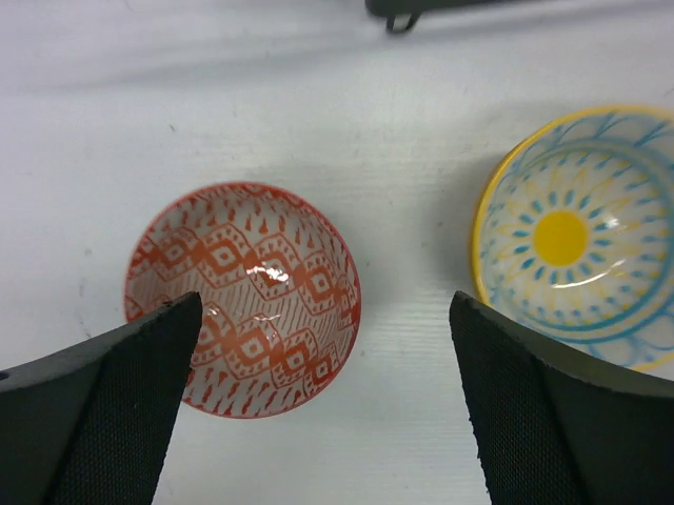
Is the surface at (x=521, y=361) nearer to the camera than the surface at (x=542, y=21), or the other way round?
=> the surface at (x=521, y=361)
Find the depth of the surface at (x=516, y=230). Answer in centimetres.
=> 20.7 centimetres
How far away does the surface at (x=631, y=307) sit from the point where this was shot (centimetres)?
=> 20.5 centimetres
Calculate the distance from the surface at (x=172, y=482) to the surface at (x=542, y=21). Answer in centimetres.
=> 35.3 centimetres
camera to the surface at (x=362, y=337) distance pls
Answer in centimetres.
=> 24.5 centimetres
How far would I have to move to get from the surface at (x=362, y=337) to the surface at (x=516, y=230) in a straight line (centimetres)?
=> 10.5 centimetres
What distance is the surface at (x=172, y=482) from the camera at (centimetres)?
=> 25.8 centimetres
